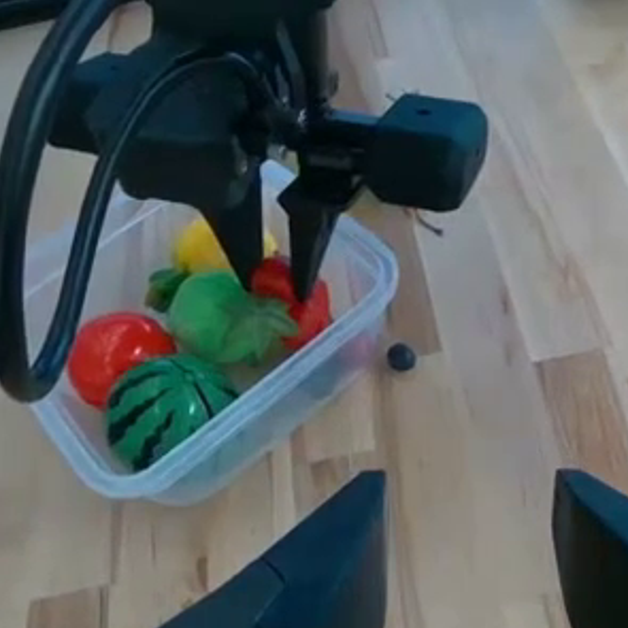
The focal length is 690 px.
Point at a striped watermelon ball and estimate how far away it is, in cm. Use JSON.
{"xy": [175, 390], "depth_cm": 32.5}
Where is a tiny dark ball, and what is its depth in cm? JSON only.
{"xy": [403, 358], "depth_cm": 37.9}
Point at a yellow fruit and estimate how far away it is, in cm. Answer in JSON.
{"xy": [199, 254], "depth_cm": 39.1}
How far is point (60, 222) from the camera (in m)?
0.487
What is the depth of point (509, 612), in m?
0.306
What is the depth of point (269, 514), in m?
0.345
